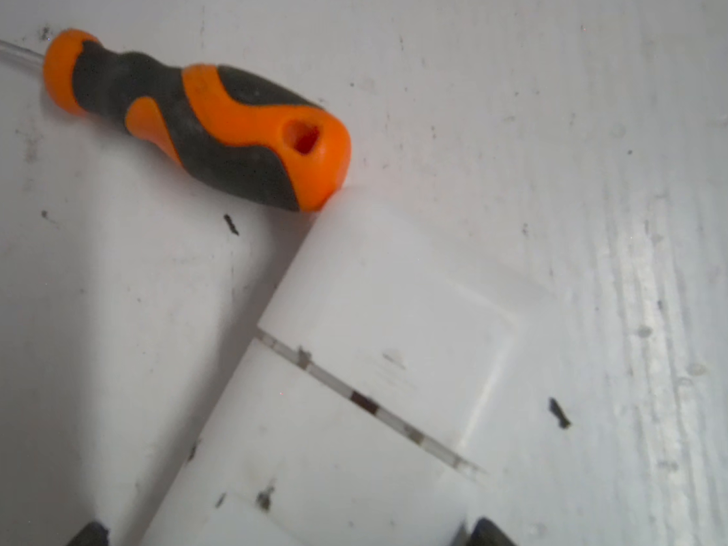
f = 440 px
Input: For the surface at 591,181 and the white plastic remote located at 339,424, whose distance to the camera is larger? Tell me briefly.
Output: the surface at 591,181
Input: For the surface at 261,545 and the surface at 257,34, whose distance to the camera is larger? Tell me briefly.
Output: the surface at 257,34
Input: For the surface at 676,149 and the surface at 331,173, whose distance to the camera is larger? Tell me briefly.
Output: the surface at 676,149
Input: How far back from the lens is the surface at 141,512 (inches)? Round it. Tell me briefly.
Output: Roughly 4in.
Input: Report the depth value at the surface at 115,488. Report lengths in inches. Round it. Tell me briefly.
Output: 4in or so.
Input: How far would I have to move to get from the white plastic remote located at 339,424 to the surface at 331,173 in a straight line (inches)? Round it. Tell me briefly.
Output: About 2in.
